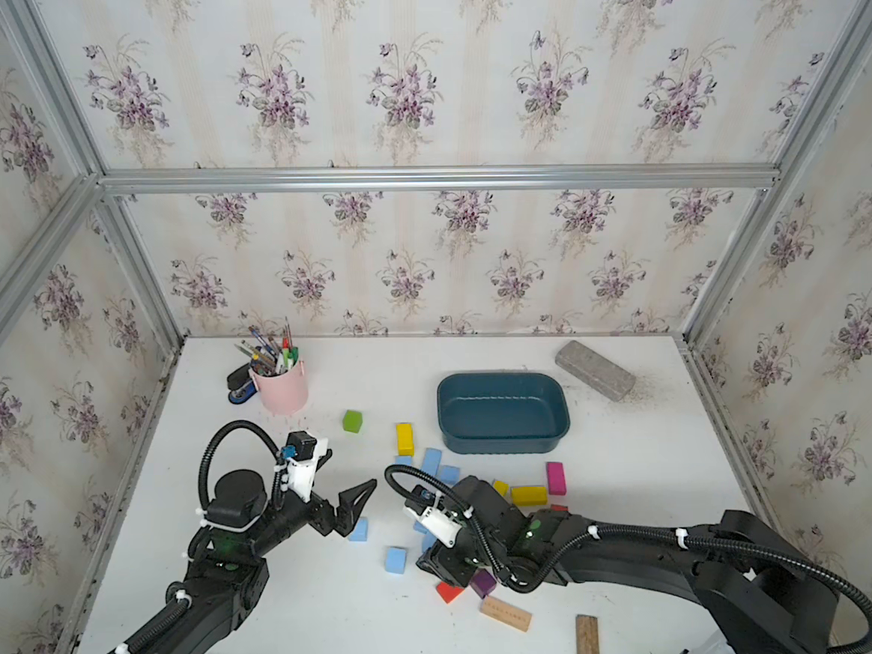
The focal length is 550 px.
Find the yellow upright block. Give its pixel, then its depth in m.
(404, 433), 1.050 m
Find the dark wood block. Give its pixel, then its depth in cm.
(586, 625), 82.6 cm
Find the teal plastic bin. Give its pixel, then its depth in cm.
(479, 412), 110.0 cm
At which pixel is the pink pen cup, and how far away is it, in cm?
(285, 393), 103.3 cm
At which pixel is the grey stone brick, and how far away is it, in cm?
(595, 368), 113.7 cm
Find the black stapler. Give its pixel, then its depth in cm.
(242, 384), 109.1 cm
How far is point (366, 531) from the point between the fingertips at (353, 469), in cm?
16.1
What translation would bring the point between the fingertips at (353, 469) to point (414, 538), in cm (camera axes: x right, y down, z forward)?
9.1, 13.1, 10.4
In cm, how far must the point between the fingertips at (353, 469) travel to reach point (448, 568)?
19.9
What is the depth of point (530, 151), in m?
0.964
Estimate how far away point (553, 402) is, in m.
1.073
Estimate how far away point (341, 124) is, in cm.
92.1
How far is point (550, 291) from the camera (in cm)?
118.8
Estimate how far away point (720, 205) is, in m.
1.037
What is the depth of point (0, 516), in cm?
75.9
